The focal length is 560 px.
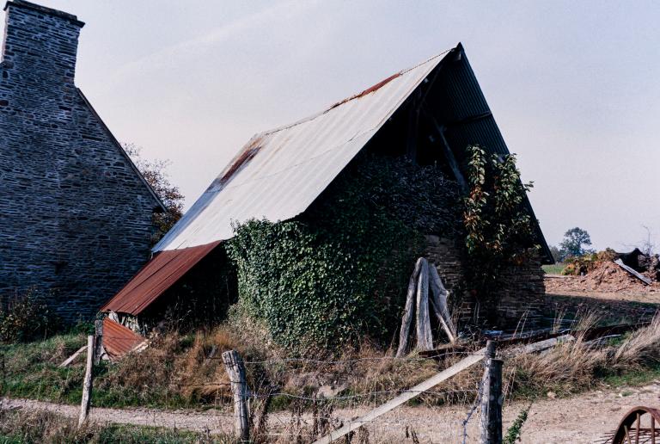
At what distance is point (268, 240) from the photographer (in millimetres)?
10297

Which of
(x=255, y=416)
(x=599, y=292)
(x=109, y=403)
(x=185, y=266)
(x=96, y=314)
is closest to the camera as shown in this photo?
(x=255, y=416)

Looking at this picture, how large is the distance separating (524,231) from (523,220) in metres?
0.23

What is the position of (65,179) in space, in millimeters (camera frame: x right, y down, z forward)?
(-7632, -1229, 16297)

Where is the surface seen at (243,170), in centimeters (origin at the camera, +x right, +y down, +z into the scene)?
(-253, -150, 1652)

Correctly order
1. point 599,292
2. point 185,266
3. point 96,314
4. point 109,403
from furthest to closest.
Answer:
point 599,292 → point 96,314 → point 185,266 → point 109,403

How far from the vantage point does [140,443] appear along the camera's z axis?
235 inches

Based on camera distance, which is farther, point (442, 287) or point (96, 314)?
point (96, 314)

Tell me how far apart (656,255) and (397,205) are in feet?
62.6

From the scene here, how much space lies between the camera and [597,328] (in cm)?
953

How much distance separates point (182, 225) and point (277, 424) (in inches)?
467

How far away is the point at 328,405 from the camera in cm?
566

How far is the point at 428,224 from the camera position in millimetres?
11039

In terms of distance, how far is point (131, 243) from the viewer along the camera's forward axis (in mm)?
17266

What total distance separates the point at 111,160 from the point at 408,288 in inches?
433

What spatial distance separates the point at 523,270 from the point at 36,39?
14838mm

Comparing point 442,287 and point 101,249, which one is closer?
point 442,287

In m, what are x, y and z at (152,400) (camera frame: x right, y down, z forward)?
(-2.64, 2.65, 8.39)

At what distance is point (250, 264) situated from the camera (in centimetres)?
1068

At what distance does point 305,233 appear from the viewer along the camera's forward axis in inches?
385

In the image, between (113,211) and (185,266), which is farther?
(113,211)

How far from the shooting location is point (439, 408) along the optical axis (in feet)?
25.1

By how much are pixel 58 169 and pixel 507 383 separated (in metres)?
13.7
